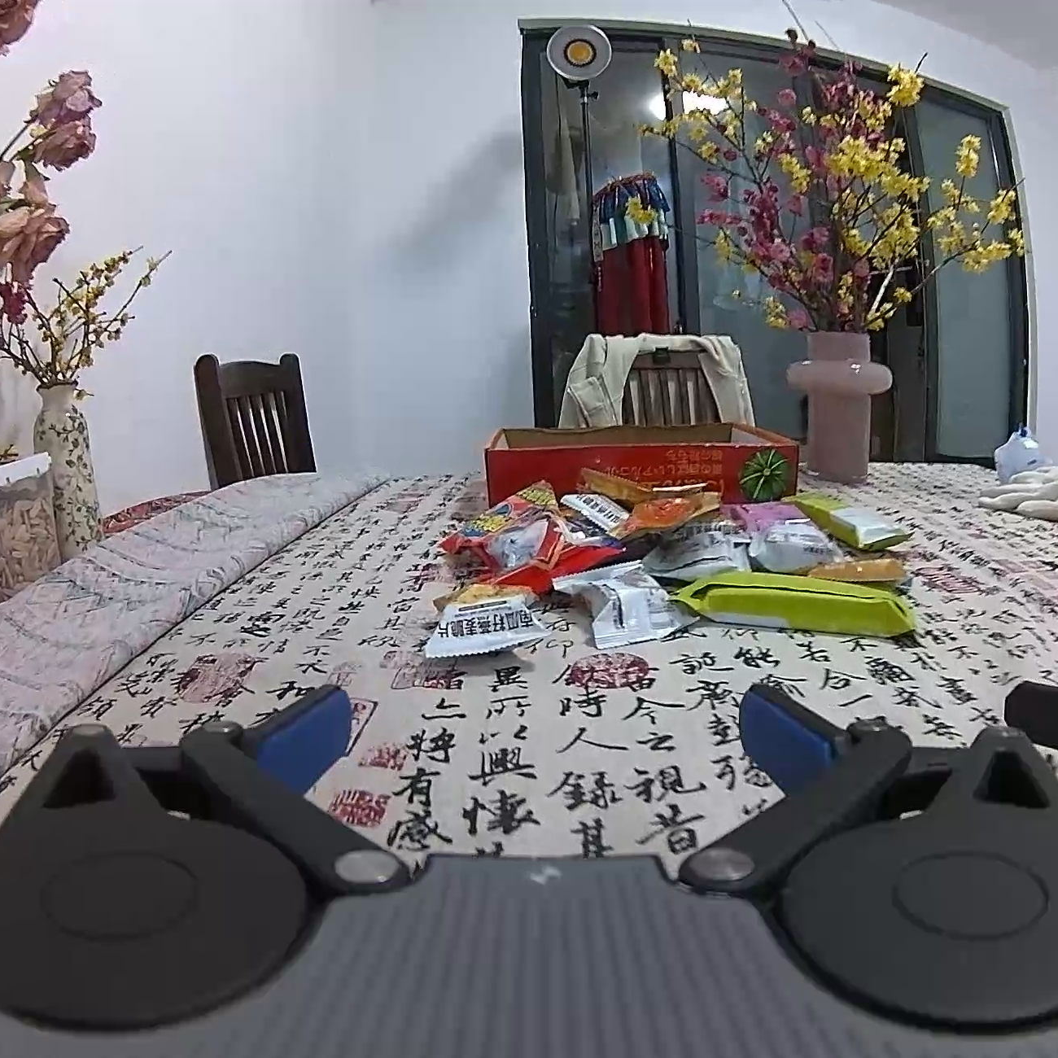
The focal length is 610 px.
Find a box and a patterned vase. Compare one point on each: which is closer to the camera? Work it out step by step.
Box: at (749, 465), depth ≈ 59.1 cm
Patterned vase: at (61, 435), depth ≈ 46.8 cm
Comparison: 46.8 < 59.1
Closer to the camera: patterned vase
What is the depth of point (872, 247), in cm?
65.1
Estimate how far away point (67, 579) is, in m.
0.390
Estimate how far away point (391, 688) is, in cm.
28.4
